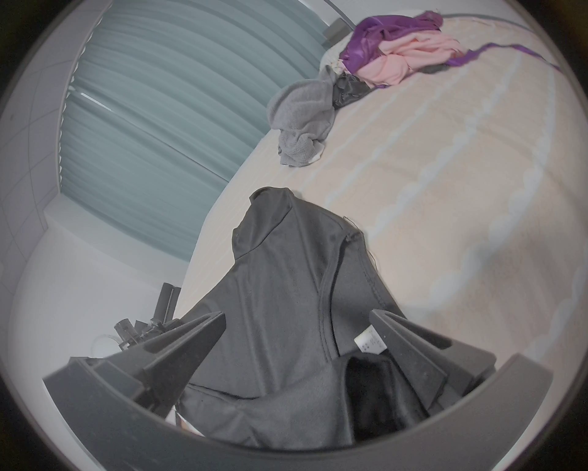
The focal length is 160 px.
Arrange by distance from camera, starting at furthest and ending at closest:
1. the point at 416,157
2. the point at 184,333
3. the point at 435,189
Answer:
the point at 416,157, the point at 435,189, the point at 184,333

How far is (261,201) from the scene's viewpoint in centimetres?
27.5

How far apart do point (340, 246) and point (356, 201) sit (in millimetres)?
58

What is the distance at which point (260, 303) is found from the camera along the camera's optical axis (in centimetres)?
19.6

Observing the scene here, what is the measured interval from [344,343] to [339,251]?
7.8 cm

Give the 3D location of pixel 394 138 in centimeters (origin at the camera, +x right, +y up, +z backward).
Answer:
(12.3, 11.8, -15.4)

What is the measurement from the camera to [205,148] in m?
1.273

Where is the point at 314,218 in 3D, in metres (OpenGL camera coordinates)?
(0.024, 0.021, -0.186)

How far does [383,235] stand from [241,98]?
61.54 inches

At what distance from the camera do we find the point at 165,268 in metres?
1.931

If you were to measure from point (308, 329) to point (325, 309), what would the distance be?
0.026 meters

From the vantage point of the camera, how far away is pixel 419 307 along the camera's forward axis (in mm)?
83

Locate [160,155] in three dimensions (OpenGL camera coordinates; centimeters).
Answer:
(-135.0, 80.5, -119.7)

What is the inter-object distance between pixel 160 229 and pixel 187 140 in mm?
1288

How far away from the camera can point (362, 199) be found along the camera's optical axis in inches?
6.22

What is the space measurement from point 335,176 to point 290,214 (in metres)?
0.084

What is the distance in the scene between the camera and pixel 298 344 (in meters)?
0.131

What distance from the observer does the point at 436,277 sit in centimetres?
8.2

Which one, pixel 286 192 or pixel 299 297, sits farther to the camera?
pixel 286 192

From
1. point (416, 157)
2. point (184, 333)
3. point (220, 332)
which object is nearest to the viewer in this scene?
point (184, 333)

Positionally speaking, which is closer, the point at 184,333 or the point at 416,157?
the point at 184,333

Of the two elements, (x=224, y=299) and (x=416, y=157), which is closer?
(x=416, y=157)

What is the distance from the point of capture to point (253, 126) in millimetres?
1225
